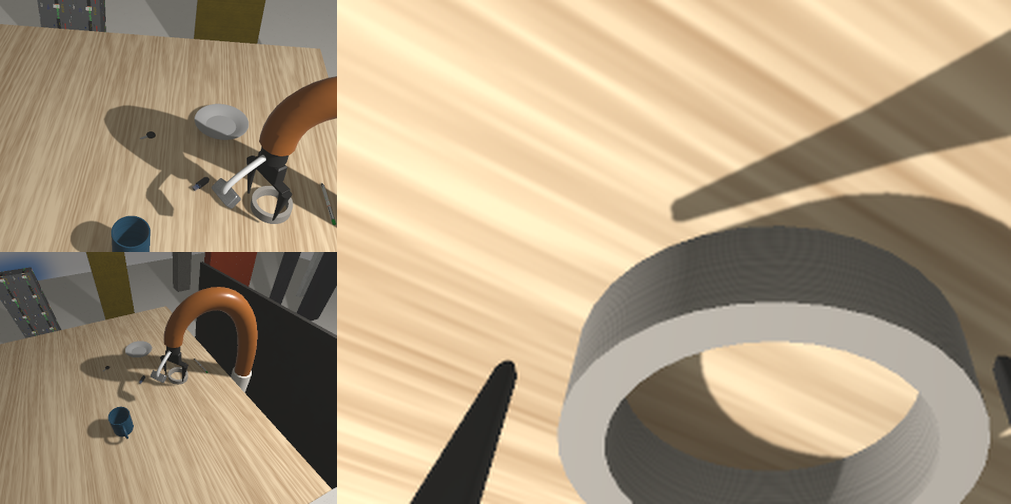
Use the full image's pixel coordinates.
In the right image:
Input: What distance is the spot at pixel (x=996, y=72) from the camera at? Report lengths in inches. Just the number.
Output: 5.4
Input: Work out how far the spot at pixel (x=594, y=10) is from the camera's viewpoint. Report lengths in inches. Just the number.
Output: 5.4
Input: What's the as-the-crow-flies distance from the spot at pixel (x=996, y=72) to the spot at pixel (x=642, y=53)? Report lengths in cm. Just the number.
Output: 6.4
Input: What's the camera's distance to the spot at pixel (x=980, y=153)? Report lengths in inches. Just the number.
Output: 5.8
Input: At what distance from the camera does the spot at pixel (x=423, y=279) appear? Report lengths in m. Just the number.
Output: 0.180
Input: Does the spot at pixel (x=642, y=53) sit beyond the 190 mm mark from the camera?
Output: No.
